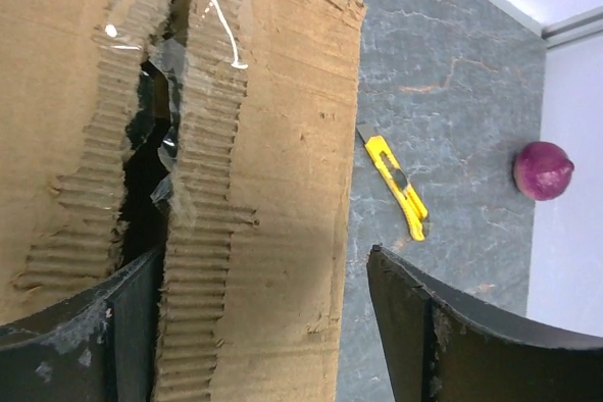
Prompt: In the direction the gripper is pointing, how far off is the yellow utility knife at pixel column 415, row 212 (inches)? Answer in JSON.
Response: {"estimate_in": 7.5}

Prompt: quick check: the yellow utility knife left or right of the tool tip
Answer in JSON.
Response: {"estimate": "right"}

